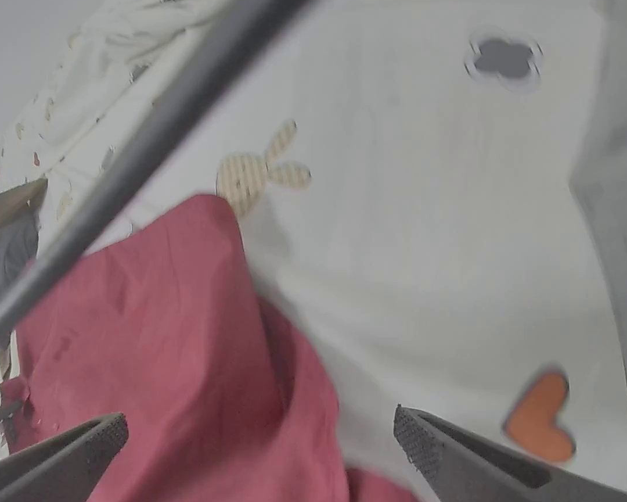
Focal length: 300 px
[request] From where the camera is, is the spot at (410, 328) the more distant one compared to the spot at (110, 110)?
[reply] No.
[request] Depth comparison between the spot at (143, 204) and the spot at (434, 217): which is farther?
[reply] The spot at (143, 204).
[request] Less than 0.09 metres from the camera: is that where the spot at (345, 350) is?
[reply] No.
